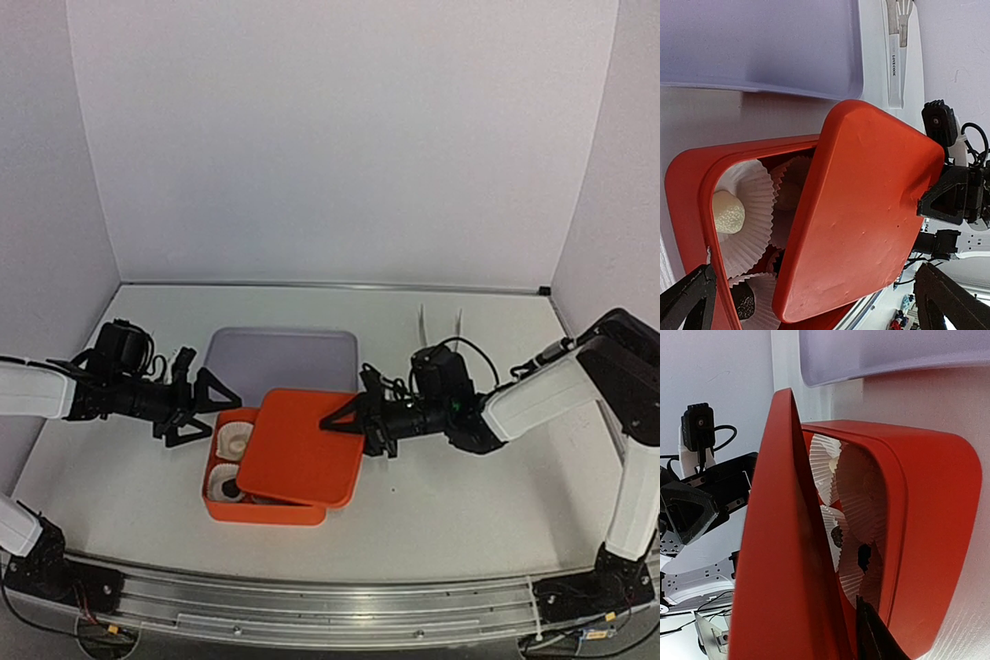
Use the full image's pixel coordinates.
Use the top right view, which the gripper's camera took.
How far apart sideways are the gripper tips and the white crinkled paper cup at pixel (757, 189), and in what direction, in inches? left by 1.6
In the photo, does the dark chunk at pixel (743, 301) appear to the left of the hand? yes
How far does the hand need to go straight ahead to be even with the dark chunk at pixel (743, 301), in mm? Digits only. 32
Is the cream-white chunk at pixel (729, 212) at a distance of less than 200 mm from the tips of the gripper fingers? yes
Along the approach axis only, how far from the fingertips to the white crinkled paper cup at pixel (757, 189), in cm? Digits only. 7.3
